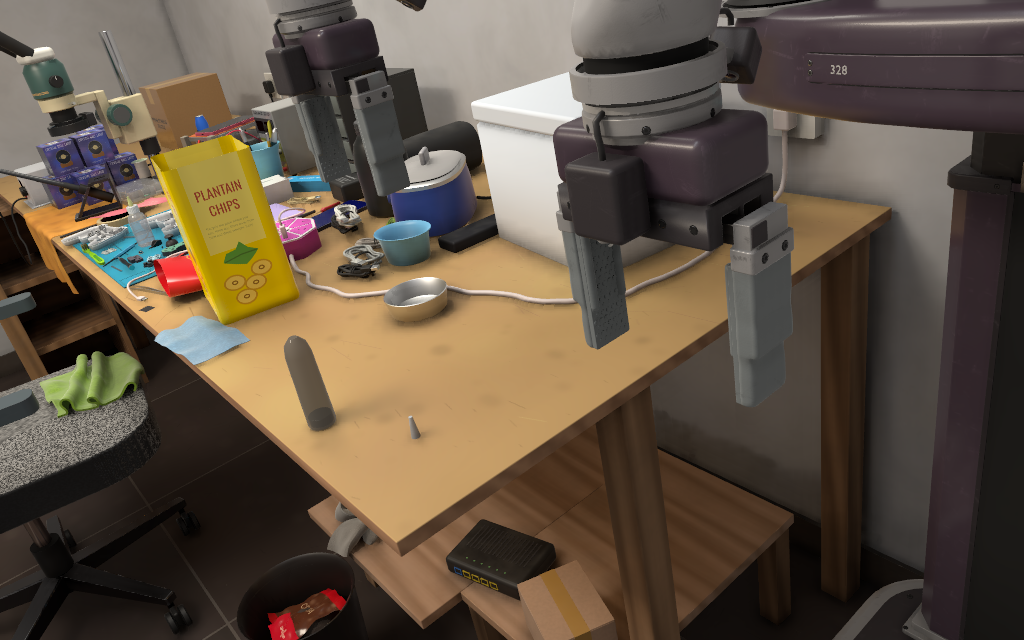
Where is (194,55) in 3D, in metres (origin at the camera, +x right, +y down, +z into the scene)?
(-1.261, -1.050, 3.071)

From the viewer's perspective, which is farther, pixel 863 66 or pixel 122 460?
pixel 122 460

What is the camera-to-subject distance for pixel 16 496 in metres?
1.400

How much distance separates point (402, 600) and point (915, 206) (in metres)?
0.999

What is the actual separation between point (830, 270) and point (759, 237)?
0.888 m

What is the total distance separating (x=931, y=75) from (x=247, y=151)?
0.883m

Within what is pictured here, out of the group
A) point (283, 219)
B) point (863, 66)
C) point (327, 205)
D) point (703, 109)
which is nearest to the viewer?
point (703, 109)

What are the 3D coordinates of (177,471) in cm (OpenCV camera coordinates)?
(-95.8, 43.4, 221.6)

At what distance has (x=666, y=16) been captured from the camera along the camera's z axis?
0.309 metres

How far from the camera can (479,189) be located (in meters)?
1.538

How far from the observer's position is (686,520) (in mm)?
1335

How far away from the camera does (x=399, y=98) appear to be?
171.8 cm

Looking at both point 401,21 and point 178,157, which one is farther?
point 401,21

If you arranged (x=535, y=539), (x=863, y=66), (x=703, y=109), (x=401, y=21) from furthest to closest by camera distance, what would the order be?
(x=401, y=21) → (x=535, y=539) → (x=863, y=66) → (x=703, y=109)

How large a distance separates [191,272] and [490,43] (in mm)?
790

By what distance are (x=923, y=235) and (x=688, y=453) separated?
0.773 m

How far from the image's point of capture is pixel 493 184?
4.004ft

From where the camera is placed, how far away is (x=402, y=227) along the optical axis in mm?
1285

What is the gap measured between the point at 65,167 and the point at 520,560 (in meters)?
1.641

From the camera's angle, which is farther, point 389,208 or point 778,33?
point 389,208

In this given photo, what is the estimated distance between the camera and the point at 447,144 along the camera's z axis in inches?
62.29

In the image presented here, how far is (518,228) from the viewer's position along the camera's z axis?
3.956 feet

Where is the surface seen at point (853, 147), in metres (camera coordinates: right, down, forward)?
(0.494, -0.249, 1.119)
